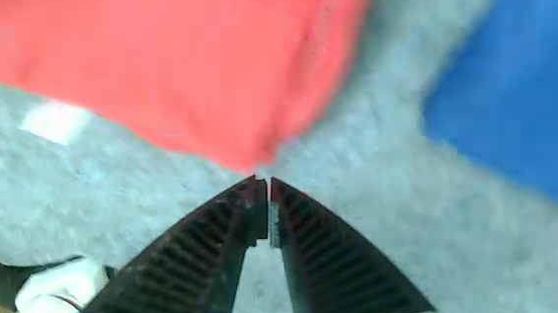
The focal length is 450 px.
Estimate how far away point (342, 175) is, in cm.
21.5
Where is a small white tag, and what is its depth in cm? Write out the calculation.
Position in the image: (52, 120)
Edge pixels: (30, 110), (81, 130)
Size in the image = sqrt((81 - 30)^2 + (130 - 110)^2) = 55 px
Actual size: about 2.5 cm
Distance from the camera = focal length * actual size / size in the image = 450 * 2.5 / 55 = 20.5 cm
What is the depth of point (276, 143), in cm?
20.5
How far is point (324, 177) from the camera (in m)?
0.217
